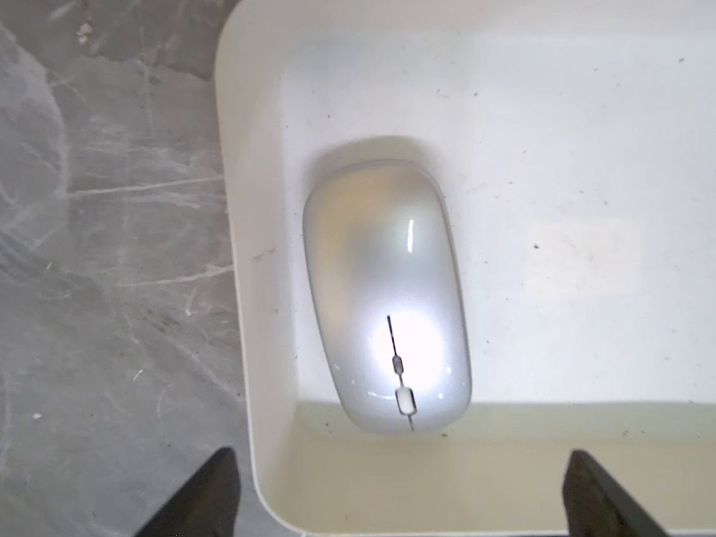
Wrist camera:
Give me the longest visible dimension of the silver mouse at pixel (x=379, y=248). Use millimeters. 105 mm
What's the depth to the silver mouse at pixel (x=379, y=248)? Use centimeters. 15.6 cm
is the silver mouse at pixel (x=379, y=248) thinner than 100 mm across Yes
